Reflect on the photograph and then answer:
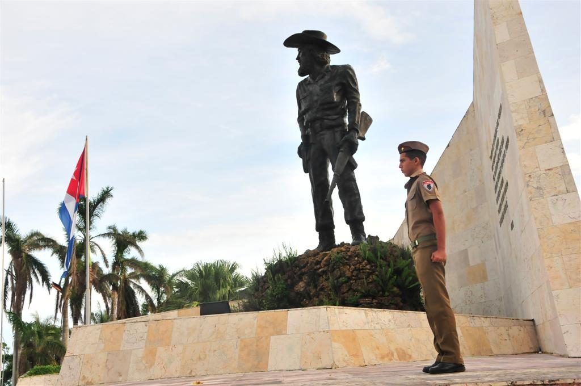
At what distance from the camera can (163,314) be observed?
9703 millimetres

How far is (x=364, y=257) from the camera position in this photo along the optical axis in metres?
7.10

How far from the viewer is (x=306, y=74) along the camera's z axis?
26.8 ft

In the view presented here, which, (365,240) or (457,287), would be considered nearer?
(365,240)

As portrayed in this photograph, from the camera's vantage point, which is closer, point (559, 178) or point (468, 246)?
point (559, 178)

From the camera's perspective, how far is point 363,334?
537cm

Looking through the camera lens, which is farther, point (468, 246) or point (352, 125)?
point (468, 246)

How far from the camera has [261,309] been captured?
24.6 ft

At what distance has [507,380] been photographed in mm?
2211

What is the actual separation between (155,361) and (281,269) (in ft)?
8.30

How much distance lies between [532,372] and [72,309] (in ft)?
85.8

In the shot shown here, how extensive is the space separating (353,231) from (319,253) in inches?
24.0

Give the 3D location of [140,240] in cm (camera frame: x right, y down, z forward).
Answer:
(-847, 271, 2930)

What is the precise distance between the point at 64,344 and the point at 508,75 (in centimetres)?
2494

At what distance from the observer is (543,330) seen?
671cm

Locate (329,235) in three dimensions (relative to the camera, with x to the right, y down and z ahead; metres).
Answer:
(0.60, 0.65, 7.98)

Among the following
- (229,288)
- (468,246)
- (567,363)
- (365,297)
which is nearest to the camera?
(567,363)

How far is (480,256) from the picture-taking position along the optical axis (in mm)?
11750

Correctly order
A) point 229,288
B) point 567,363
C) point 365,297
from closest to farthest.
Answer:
point 567,363 < point 365,297 < point 229,288

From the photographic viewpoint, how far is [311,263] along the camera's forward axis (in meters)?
7.39

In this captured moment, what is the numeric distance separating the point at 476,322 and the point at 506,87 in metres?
3.06

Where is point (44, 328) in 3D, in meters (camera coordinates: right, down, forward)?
(-14.03, 7.75, 29.61)

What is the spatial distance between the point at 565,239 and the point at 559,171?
0.78m
